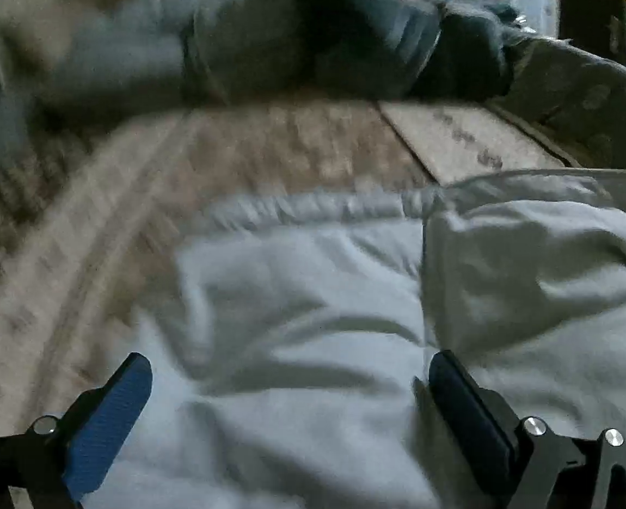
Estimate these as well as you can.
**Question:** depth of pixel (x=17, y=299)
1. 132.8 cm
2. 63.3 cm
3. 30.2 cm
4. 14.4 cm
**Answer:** 3. 30.2 cm

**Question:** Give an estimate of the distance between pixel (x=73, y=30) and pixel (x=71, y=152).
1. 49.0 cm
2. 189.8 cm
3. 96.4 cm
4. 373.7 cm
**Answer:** 3. 96.4 cm

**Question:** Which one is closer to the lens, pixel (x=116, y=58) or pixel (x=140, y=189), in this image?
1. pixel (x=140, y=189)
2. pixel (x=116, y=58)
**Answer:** 1. pixel (x=140, y=189)

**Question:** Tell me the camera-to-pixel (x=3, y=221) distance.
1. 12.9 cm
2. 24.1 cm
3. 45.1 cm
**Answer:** 3. 45.1 cm

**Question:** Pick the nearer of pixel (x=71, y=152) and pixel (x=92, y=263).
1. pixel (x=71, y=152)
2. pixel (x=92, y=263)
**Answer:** 2. pixel (x=92, y=263)

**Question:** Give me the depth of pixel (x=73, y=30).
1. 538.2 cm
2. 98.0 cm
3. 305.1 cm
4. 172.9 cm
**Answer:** 2. 98.0 cm

